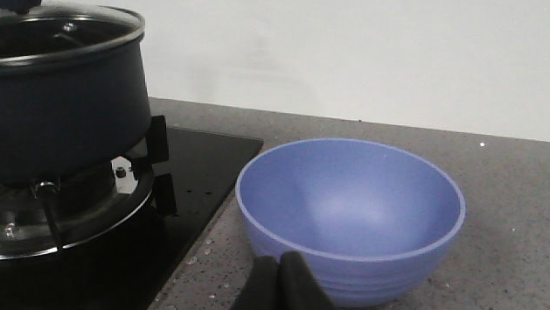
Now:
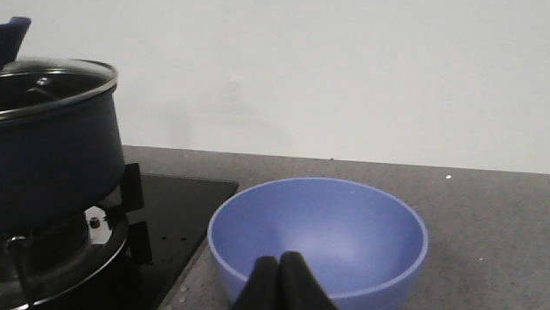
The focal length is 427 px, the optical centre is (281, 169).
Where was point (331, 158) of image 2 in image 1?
[359, 120]
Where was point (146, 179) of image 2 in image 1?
[172, 132]
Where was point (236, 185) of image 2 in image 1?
[261, 142]
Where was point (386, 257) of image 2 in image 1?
[417, 222]
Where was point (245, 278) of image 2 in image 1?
[275, 235]
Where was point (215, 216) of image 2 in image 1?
[242, 174]
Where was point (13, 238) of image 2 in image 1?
[42, 183]
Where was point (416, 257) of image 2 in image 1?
[452, 224]
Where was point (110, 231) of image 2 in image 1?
[136, 182]
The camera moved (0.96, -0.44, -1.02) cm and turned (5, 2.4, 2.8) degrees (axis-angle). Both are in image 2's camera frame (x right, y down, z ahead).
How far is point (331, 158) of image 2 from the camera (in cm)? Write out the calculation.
Match in image 1: (359, 120)
Lens distortion: small
Without the rotation = (359, 120) rotated by (-5, -2.4, -2.8) degrees = (339, 154)
Disparity in x = 339 - 331 = 8 px, too small to triangulate
Depth by eye ≈ 60.9 cm
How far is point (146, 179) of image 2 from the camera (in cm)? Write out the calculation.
Match in image 1: (172, 132)
Lens distortion: small
Without the rotation = (172, 132) rotated by (-5, -2.4, -2.8) degrees = (152, 175)
Disparity in x = 152 - 146 = 6 px, too small to triangulate
Depth by eye ≈ 52.3 cm
